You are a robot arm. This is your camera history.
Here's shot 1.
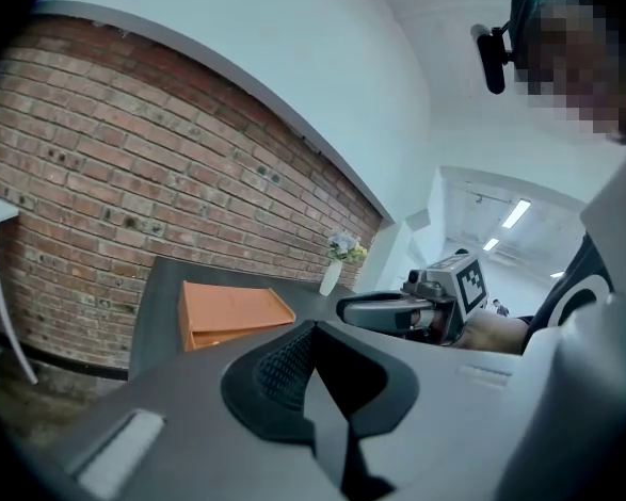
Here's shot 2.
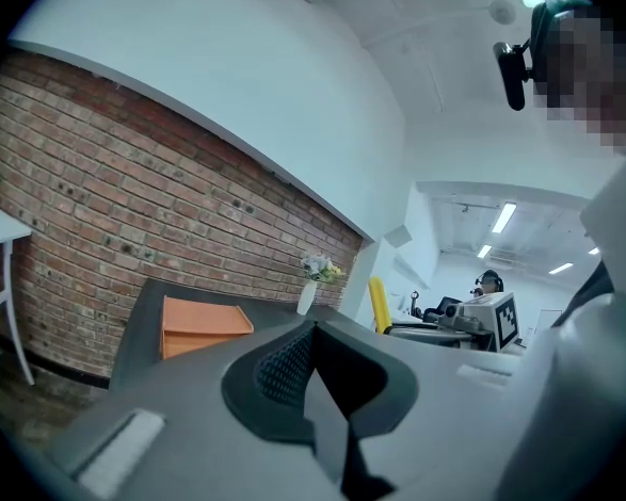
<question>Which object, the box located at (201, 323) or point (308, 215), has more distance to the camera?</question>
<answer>Point (308, 215)</answer>
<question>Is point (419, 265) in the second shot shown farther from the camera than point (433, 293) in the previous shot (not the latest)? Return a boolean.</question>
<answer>True</answer>
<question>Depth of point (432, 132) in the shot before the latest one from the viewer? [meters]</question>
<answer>1.200 m</answer>
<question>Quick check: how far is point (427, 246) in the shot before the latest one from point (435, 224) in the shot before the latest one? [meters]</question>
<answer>0.464 m</answer>
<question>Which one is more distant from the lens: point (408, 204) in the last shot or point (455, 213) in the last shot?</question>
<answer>Point (455, 213) in the last shot</answer>
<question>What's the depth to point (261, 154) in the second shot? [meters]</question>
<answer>0.603 m</answer>
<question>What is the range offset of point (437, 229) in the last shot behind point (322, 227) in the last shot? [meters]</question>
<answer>2.569 m</answer>
